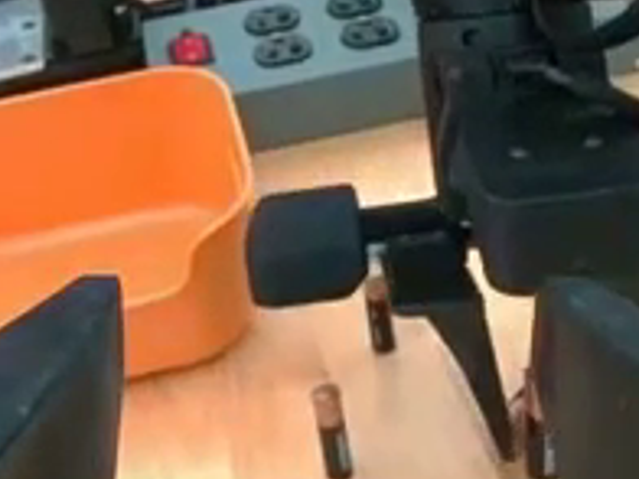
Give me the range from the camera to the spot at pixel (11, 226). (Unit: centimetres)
approx. 53.8 centimetres
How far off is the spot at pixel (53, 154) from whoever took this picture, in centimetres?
approx. 52.2 centimetres
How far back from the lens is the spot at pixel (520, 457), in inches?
approx. 16.1 inches
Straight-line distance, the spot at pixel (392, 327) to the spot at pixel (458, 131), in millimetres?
approx. 153 millimetres
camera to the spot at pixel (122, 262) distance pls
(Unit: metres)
approx. 0.524 metres
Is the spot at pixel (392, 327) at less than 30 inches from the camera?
yes
